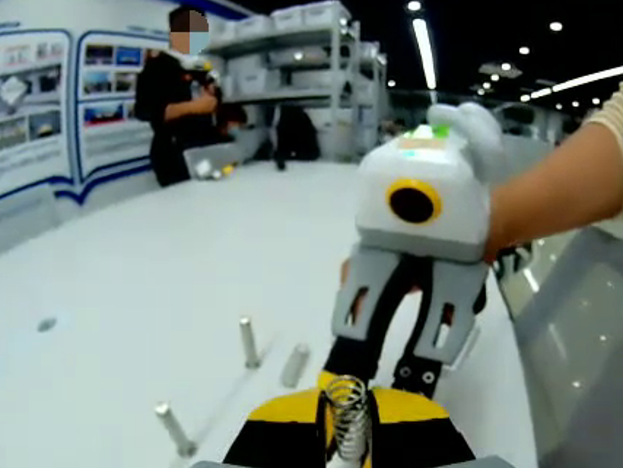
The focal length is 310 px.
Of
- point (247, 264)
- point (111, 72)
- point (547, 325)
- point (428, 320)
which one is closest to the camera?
point (428, 320)

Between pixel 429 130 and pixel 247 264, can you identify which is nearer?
pixel 429 130

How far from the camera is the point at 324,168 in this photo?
1.560 metres

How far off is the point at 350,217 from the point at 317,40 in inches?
88.55

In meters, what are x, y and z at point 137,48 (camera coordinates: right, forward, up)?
(-1.413, 1.863, 1.472)

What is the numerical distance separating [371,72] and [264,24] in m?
1.629

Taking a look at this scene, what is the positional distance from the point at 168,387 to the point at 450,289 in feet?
0.874

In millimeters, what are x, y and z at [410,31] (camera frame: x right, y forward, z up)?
(1529, 4076, 3328)

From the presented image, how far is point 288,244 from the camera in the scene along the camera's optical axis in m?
0.596

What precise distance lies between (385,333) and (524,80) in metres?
6.874

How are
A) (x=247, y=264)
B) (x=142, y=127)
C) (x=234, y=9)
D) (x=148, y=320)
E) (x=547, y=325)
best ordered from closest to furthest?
(x=547, y=325)
(x=148, y=320)
(x=247, y=264)
(x=142, y=127)
(x=234, y=9)

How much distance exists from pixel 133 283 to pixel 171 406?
277 mm

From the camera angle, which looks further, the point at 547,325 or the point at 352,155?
the point at 352,155

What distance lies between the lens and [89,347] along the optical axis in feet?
0.954

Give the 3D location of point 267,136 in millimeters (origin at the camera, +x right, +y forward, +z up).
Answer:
(-416, 2774, 909)

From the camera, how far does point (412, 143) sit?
14.4 centimetres

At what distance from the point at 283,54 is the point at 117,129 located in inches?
92.77

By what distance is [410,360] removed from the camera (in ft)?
0.463

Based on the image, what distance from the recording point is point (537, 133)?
4733mm

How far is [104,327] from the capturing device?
1.092ft

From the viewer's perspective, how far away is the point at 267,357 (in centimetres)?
30.2

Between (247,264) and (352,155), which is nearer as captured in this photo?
(247,264)

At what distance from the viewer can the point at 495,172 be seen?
14.5 centimetres
